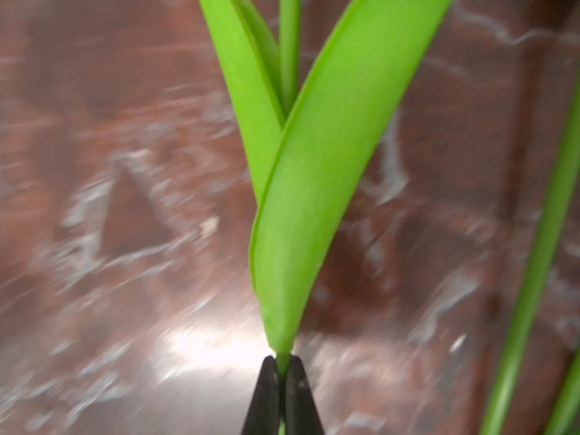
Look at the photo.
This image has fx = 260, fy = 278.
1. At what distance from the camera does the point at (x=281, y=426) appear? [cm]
7.6 cm
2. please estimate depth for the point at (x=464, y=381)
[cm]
10.0 cm
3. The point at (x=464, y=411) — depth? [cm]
10.2 cm
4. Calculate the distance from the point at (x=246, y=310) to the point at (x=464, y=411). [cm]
9.1 cm
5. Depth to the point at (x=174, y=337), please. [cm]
12.1 cm
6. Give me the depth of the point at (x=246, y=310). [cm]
11.2 cm
